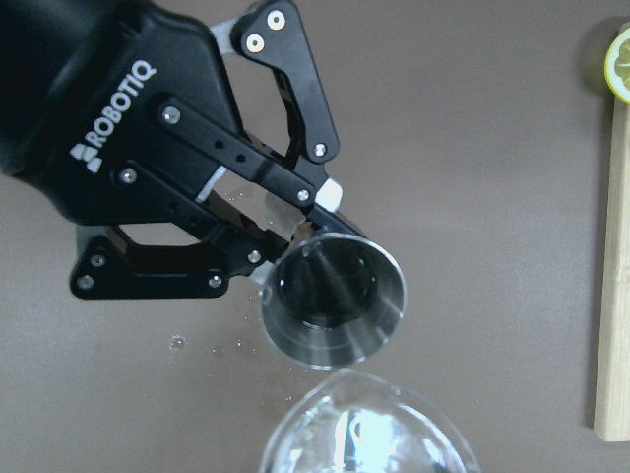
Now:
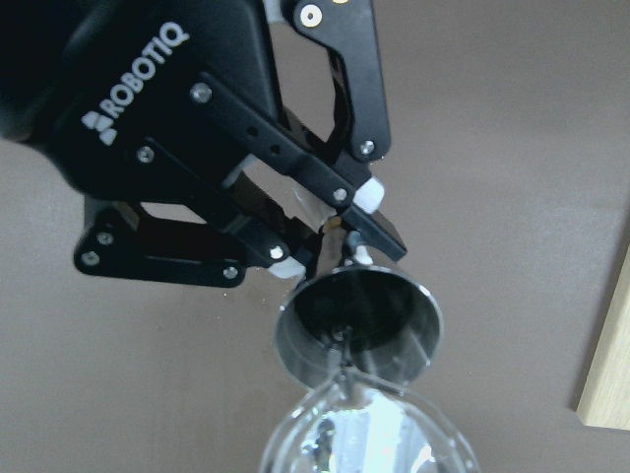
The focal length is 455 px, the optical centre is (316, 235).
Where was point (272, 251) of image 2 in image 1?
[250, 256]
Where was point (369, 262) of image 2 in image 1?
[335, 234]
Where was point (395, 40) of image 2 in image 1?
[350, 82]
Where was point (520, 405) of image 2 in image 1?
[535, 430]
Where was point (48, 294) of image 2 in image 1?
[36, 370]
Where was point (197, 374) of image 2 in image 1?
[195, 441]
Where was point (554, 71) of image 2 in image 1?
[500, 92]
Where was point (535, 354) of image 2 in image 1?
[538, 371]
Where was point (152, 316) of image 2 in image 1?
[143, 382]
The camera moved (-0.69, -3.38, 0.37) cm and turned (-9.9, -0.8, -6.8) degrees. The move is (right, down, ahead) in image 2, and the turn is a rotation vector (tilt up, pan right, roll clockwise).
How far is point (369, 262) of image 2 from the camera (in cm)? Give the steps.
Same point in image 1: (335, 234)
Lens distortion: small
With the camera's turn undone = (335, 234) rotated by (9.9, 0.8, 6.8) degrees = (346, 157)
Parallax in y = 157 - 262 = -105 px
Pixels from centre = 157 - 235 = -78 px
Depth = (focal length * move down - pixels from centre * move ahead) / parallax = (455 * (-3.38) - (-78) * 0.37) / (-105) = (-1537.9 - (-28.86)) / (-105) = -1509.04 / (-105) = 14.4 cm
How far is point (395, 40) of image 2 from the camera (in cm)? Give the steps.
Same point in image 1: (350, 82)
Lens distortion: small
With the camera's turn undone = (350, 82) rotated by (9.9, 0.8, 6.8) degrees = (383, -6)
Parallax in y = -6 - 40 = -46 px
Pixels from centre = -6 - 235 = -241 px
Depth = (focal length * move down - pixels from centre * move ahead) / parallax = (455 * (-3.38) - (-241) * 0.37) / (-46) = (-1537.9 - (-89.17)) / (-46) = -1448.73 / (-46) = 31.5 cm
